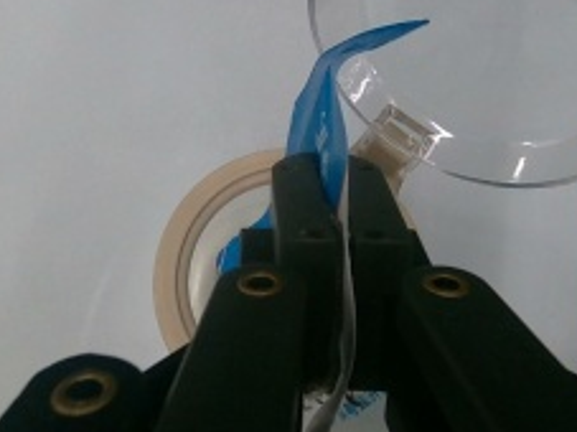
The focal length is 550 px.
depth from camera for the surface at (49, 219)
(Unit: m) 0.244m
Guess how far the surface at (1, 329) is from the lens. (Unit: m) 0.232m
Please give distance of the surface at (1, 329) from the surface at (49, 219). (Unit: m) 0.050m
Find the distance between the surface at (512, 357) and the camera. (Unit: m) 0.064m
